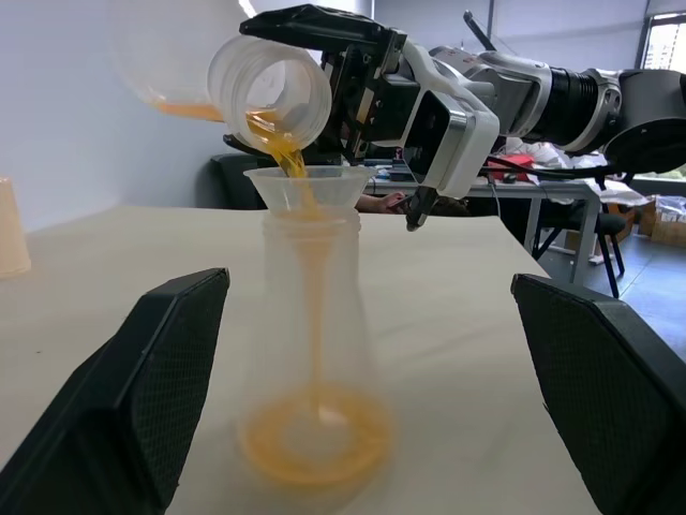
When you look at this photo, can you tell me which of the two, pixel (595, 385) or pixel (479, 58), is positioned farther away from the camera that took it?
A: pixel (479, 58)
B: pixel (595, 385)
A
Pixel (169, 421) vs pixel (293, 474), which is nearer the lens?
A: pixel (293, 474)
B: pixel (169, 421)
B
what depth is pixel (428, 150) at
A: 0.124 m
B: 0.202 m
B
What depth would a depth sensor at the camera report for pixel (297, 81)?
A: 0.192 m
B: 0.041 m
C: 0.089 m
A
Pixel (564, 422) is how far from the camera?
A: 0.212 m
B: 0.079 m
C: 0.130 m
B
